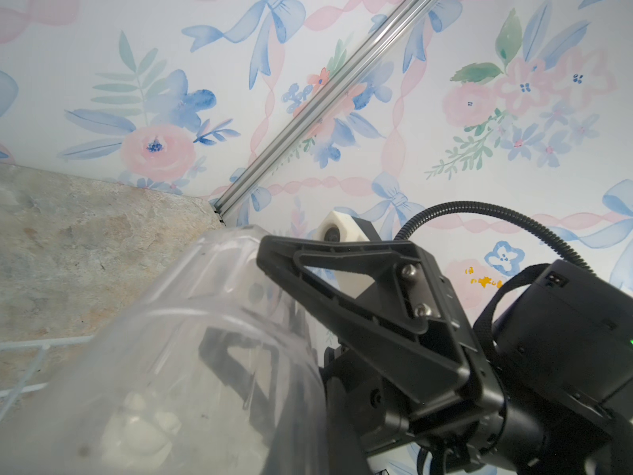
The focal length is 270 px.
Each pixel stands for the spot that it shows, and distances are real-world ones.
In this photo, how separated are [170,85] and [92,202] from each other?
20.8cm

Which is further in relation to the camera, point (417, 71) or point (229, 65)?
point (417, 71)

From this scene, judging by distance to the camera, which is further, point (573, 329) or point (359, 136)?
point (359, 136)

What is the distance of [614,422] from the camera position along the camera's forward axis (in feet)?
0.451

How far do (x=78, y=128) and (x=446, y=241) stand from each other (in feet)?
2.156

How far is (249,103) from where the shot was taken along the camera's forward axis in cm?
54.0

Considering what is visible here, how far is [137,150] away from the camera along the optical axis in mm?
461

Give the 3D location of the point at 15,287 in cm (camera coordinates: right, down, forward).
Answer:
(-31.6, 4.9, 26.9)

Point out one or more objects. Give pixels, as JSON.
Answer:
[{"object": "glass cup", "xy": [183, 349]}]

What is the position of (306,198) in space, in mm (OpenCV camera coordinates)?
(-28, -91, 677)

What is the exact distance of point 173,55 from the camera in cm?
38.4

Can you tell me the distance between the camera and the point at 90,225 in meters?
0.378

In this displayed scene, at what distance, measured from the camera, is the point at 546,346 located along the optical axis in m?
0.141

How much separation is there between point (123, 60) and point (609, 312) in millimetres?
517

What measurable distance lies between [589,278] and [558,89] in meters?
0.544

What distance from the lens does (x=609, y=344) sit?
0.126 metres

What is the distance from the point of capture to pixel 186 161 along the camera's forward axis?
55.0 centimetres

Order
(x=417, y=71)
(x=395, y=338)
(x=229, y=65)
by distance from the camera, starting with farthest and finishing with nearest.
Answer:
(x=417, y=71) > (x=229, y=65) > (x=395, y=338)
